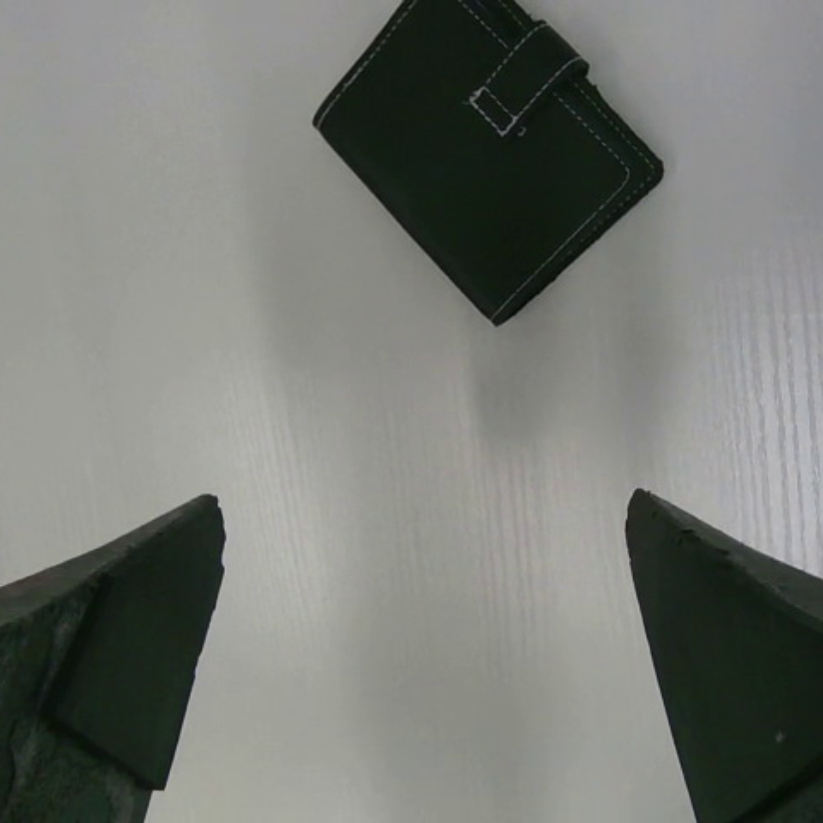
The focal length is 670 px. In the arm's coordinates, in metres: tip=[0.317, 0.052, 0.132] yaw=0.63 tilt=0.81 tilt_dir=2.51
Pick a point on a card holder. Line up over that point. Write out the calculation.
Card holder: at (487, 155)
Where the gripper would land: (520, 437)
Gap right in the image ≈ -0.011 m
Gap up in the image ≈ 0.102 m
Image right, in the arm's axes = (cos(yaw), sin(yaw)) = (cos(0.63), sin(0.63)) = (0.808, 0.589)
Image up, in the arm's axes = (-sin(yaw), cos(yaw)) = (-0.589, 0.808)
Move = gap right · image right + gap up · image up = -0.011 · (0.808, 0.589) + 0.102 · (-0.589, 0.808) = (-0.069, 0.076) m
Goal = tip + move = (0.317, 0.052) + (-0.069, 0.076) = (0.248, 0.128) m
Distance to move = √((-0.069)² + 0.076²) = 0.103 m
Lined up already (within 0.02 m)? 0.103 ≥ 0.02, so no
